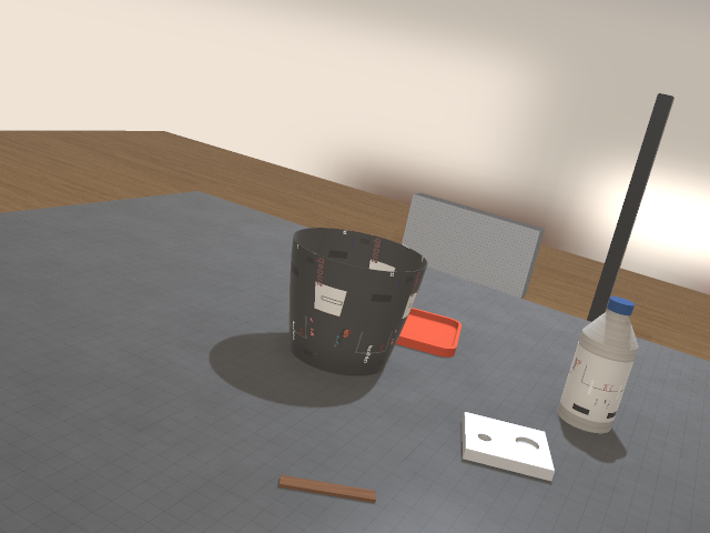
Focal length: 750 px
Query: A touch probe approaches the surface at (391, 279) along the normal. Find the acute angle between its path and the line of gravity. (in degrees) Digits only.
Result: 85
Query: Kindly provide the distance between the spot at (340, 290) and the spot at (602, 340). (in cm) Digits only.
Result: 32.1
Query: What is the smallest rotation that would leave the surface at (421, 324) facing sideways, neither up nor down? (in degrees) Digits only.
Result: 90
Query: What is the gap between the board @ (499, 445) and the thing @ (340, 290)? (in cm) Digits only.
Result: 12.9
